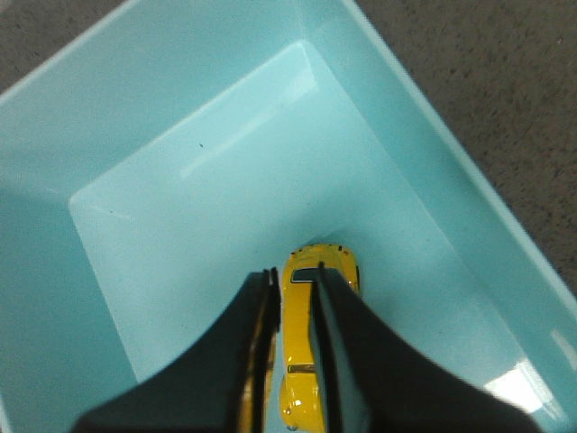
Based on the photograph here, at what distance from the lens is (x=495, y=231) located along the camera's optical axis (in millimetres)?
186

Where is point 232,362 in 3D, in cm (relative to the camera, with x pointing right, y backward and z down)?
(-0.9, -7.3, 2.7)

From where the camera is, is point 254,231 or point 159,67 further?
point 254,231

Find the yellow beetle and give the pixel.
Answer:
(306, 343)

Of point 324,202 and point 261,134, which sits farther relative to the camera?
point 261,134

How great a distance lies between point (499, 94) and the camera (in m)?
0.280

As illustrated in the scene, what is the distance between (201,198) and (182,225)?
23 mm

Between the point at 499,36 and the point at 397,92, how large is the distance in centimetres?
13.3

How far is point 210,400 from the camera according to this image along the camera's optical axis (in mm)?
61

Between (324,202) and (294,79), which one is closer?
(324,202)

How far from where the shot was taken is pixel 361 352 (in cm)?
7.7

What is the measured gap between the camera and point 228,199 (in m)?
0.309

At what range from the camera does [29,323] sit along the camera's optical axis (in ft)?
0.801

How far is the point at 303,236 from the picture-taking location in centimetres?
29.0

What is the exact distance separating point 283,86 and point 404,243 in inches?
5.42

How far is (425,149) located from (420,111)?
0.029 metres

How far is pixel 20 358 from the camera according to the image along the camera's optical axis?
0.225 meters

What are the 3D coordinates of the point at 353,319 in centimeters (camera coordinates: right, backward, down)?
(1.3, -8.9, 2.5)
